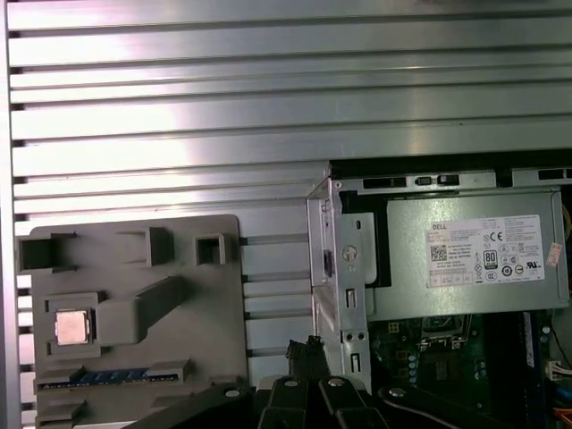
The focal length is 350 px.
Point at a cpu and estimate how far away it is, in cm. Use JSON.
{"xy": [74, 326], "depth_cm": 35.2}
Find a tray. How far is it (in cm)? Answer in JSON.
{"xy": [180, 358], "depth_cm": 36.7}
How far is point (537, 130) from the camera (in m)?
0.394
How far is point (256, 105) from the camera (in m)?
0.386
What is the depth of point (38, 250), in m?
0.350
